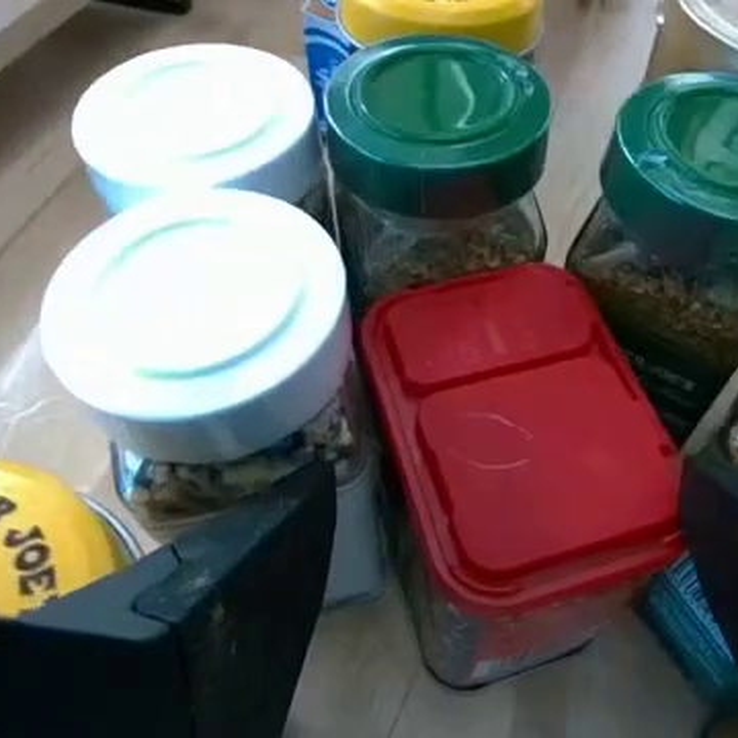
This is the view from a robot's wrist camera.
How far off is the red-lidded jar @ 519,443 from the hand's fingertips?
0.8cm
